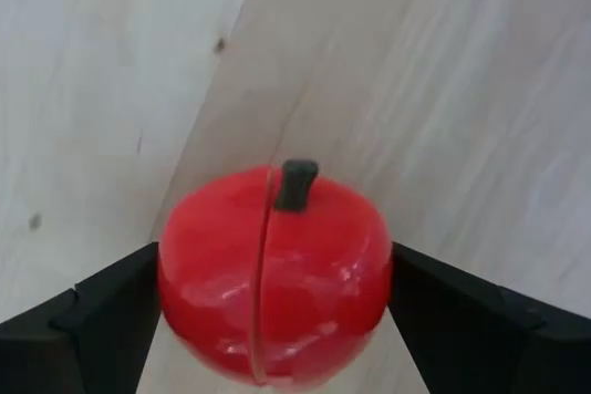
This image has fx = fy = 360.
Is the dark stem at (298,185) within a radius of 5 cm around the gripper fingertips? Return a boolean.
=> true
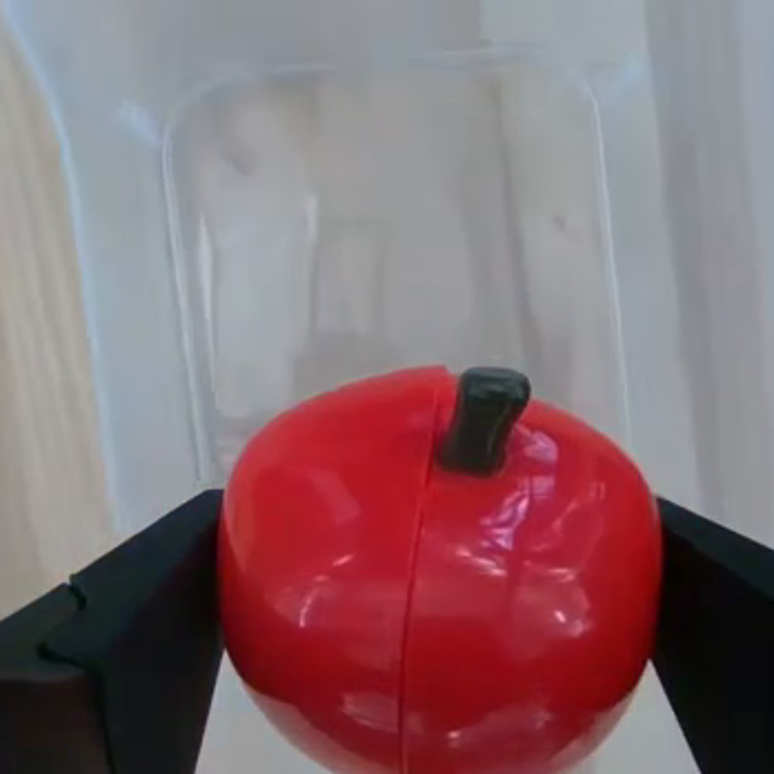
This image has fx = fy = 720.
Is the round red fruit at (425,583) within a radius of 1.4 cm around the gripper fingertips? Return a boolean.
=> false
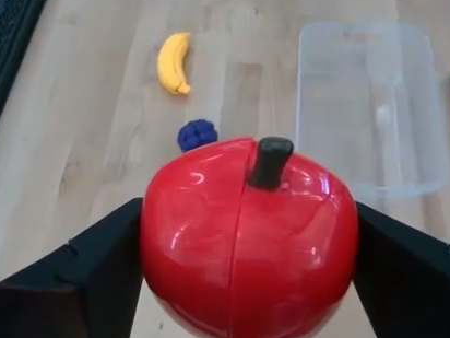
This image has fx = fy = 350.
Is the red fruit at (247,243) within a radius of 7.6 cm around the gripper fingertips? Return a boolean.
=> true
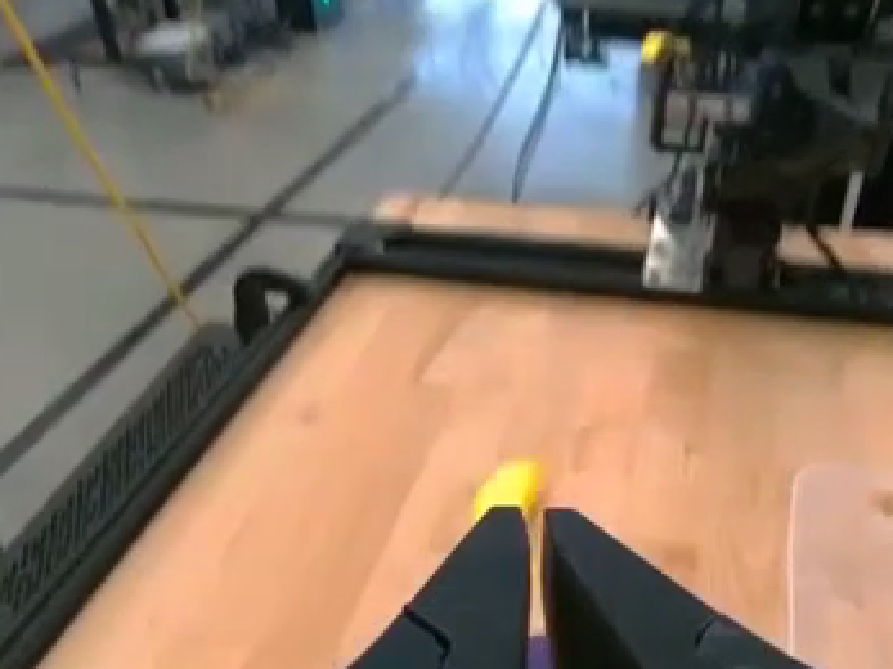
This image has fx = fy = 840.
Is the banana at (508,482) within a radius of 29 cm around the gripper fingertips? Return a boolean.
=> false
